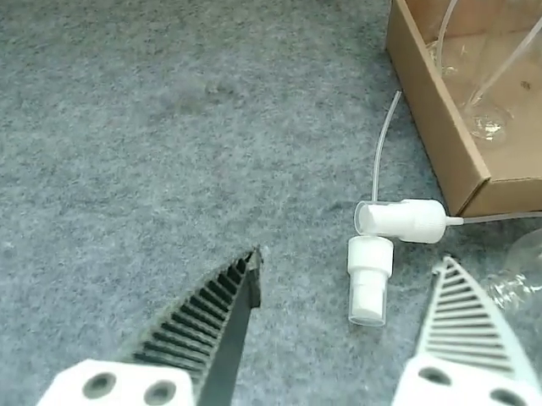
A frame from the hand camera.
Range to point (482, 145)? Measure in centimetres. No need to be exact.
24 cm

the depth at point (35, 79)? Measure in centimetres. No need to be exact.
30 cm

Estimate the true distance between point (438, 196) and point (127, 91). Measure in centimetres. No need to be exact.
23 cm

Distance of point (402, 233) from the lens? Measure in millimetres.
192 mm

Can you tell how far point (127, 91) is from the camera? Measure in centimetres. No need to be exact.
28 cm

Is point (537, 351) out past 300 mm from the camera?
no

